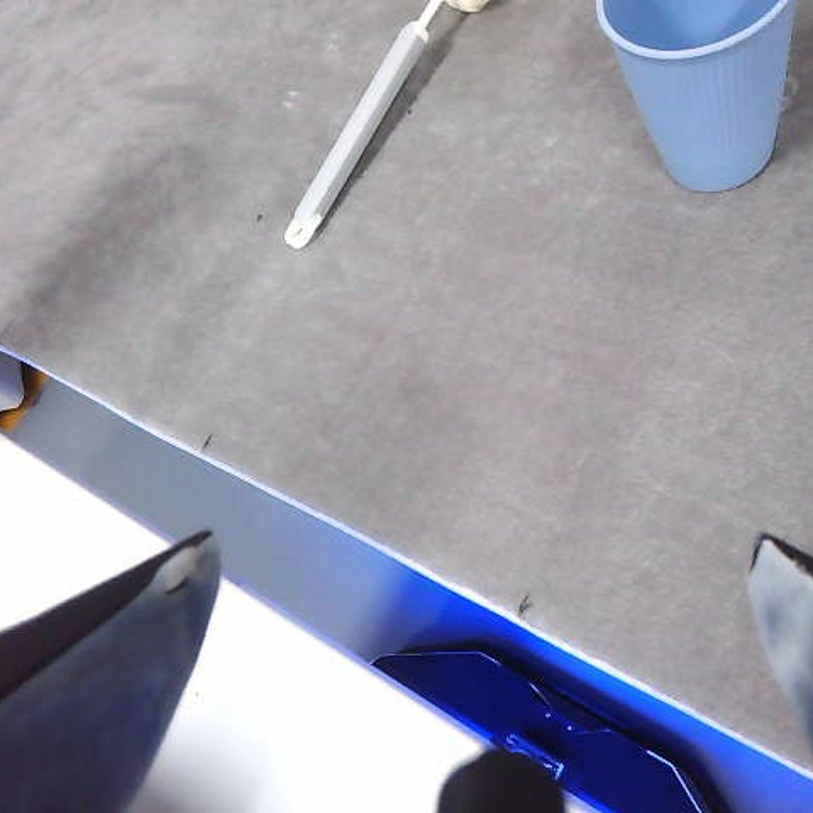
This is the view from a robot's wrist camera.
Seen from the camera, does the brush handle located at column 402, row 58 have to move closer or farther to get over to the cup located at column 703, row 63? closer
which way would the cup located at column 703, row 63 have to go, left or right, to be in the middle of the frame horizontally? left
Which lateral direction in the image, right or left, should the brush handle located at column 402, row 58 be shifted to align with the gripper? right
